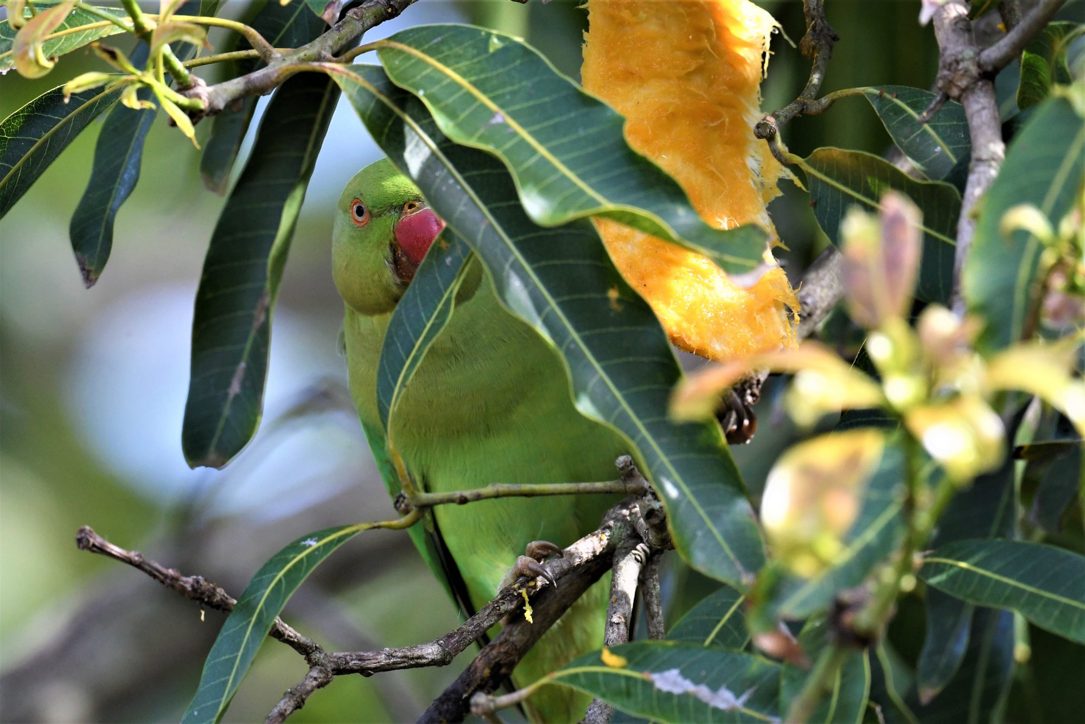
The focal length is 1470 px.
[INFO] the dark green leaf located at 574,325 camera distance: 364 mm
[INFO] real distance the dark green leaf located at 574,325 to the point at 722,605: 101 mm
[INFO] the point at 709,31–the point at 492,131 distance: 133 mm
